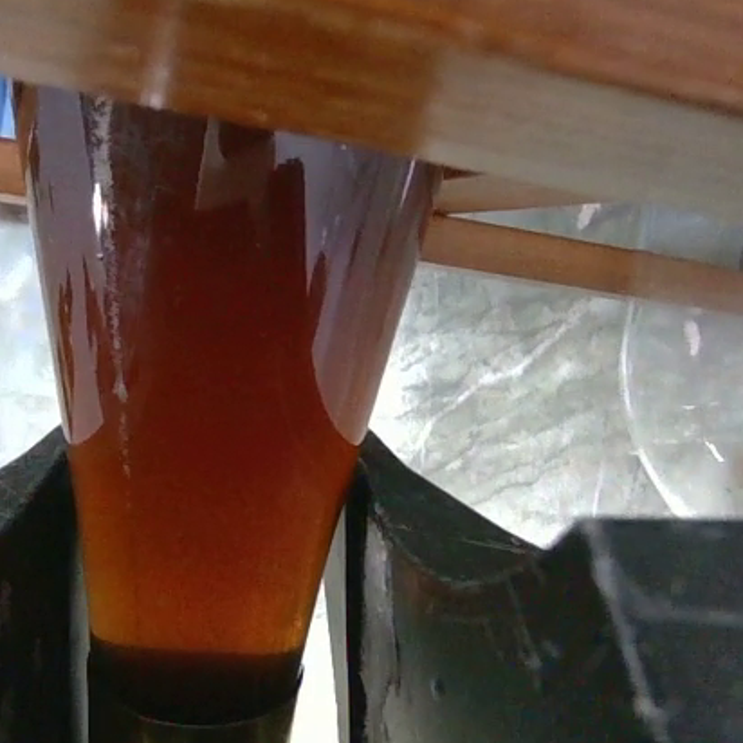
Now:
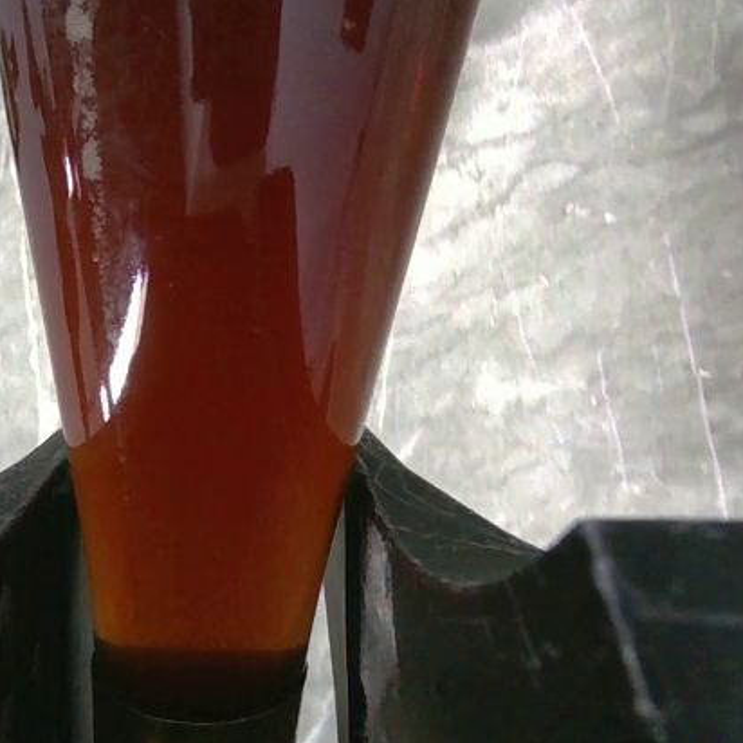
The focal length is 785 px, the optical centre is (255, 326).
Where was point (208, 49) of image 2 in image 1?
moved
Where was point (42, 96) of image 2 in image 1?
moved
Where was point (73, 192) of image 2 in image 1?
moved
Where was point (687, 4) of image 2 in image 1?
hidden
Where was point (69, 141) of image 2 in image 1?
moved
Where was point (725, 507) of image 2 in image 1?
out of view
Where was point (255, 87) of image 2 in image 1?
moved
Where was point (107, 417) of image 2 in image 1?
moved
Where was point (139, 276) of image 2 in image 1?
moved
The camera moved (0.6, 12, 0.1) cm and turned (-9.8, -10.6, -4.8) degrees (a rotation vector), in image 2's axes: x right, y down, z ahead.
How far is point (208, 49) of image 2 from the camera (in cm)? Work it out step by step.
Match in image 1: it moved, so can't triangulate
Depth ≈ 7.3 cm
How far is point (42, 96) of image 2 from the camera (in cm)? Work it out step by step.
Match in image 1: it moved, so can't triangulate
Depth ≈ 7.9 cm
